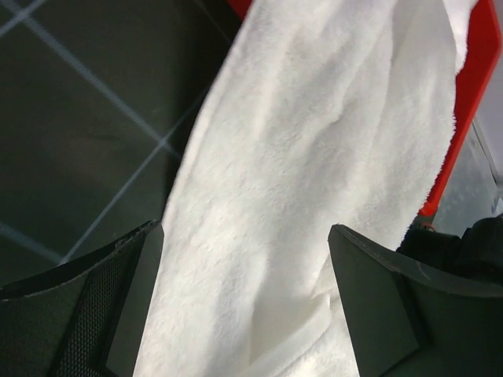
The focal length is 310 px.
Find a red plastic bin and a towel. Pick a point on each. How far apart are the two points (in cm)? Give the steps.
Red plastic bin: pixel (484, 34), depth ≈ 40.7 cm
Towel: pixel (324, 127), depth ≈ 22.8 cm
Gap in the image plane ≈ 30.3 cm
Depth gap = 40.7 − 22.8 = 17.9 cm
Straight-line distance = √(gap in the image plane² + depth gap²) = √(30.3² + 17.9²) = 35.2 cm
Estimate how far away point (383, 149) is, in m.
0.24
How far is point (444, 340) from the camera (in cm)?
6.4
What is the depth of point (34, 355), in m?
0.06
